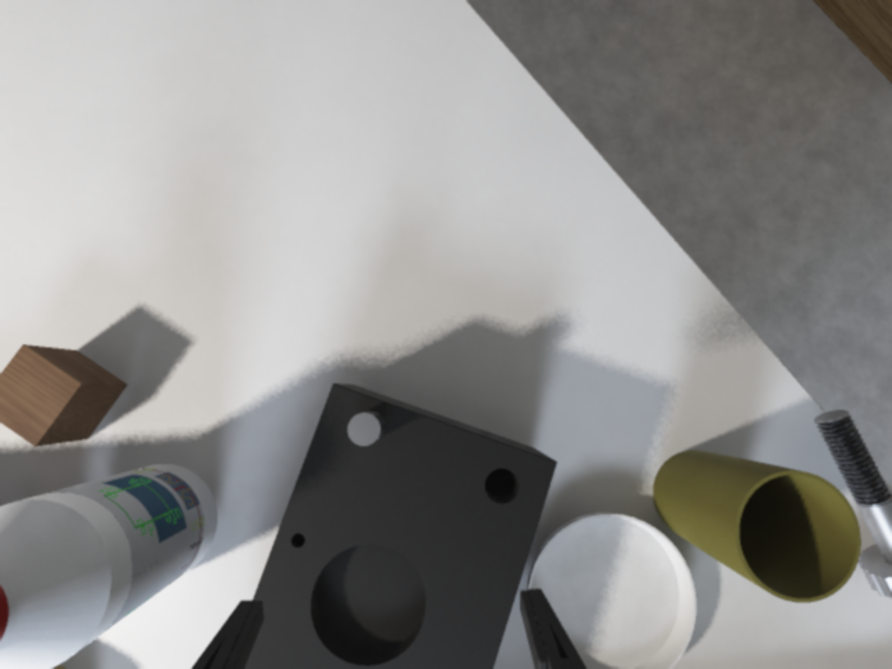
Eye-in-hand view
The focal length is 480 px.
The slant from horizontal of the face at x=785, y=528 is 89 degrees.
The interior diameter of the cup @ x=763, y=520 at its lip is 5 cm.
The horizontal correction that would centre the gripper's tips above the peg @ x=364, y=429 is 5 cm.
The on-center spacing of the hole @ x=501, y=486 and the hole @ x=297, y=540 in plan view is 9 cm.
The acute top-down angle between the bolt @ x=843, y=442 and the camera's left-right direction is 67 degrees.
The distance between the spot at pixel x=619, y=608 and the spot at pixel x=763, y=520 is 9 cm.
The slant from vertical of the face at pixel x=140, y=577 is 0 degrees.
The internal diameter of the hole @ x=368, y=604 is 5 cm.
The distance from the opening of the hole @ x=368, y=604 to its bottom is 1 cm.
